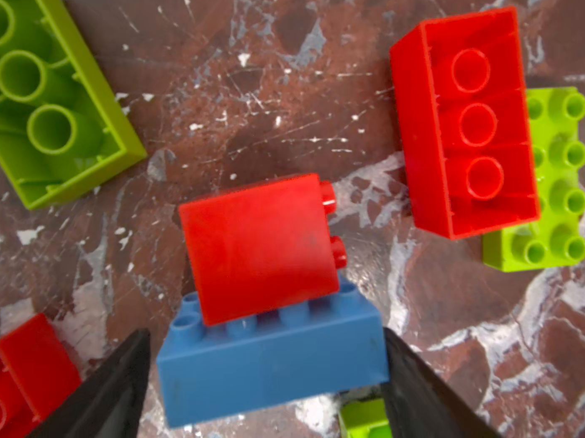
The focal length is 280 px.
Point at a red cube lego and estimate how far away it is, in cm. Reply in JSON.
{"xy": [257, 249], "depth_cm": 7.6}
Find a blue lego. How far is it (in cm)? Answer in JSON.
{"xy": [270, 370], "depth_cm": 7.8}
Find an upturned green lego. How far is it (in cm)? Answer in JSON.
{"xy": [17, 71], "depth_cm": 8.1}
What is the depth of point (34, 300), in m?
0.102
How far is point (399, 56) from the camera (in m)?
0.098
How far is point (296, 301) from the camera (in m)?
0.078
